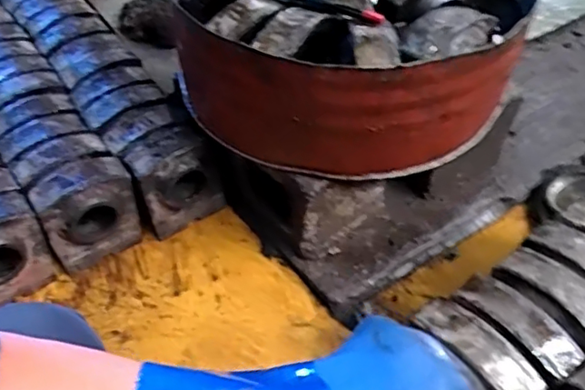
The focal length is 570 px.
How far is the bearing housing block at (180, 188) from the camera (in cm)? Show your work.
Edge pixels: (152, 132), (195, 220)
Real size ≈ 17.0 cm
Size in the image = √((195 − 152)² + (220 − 132)²) = 98 px
Distance from the camera = focal length × real size ÷ size in the image = 570 × 17.0 ÷ 98 = 98.9 cm
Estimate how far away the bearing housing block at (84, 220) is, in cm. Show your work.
Edge pixels: (67, 163), (109, 254)
Real size ≈ 16.9 cm
Size in the image = √((109 − 67)² + (254 − 163)²) = 100 px
Distance from the camera = focal length × real size ÷ size in the image = 570 × 16.9 ÷ 100 = 96.3 cm
